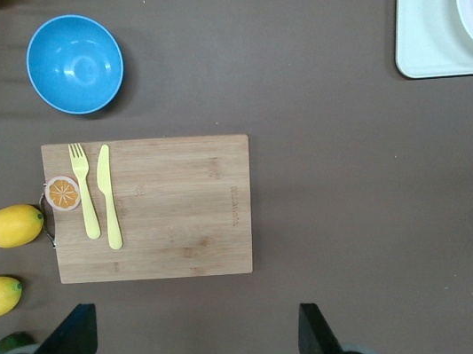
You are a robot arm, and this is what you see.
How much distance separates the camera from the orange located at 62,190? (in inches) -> The depth is 21.8 inches.
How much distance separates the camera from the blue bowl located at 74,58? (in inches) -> The depth is 20.5 inches.
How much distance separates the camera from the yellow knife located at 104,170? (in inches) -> The depth is 21.8 inches.
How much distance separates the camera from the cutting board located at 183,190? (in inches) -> The depth is 22.3 inches.
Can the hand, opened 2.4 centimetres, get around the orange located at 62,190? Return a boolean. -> False
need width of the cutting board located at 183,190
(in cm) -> Around 32.4 centimetres, I'd say.
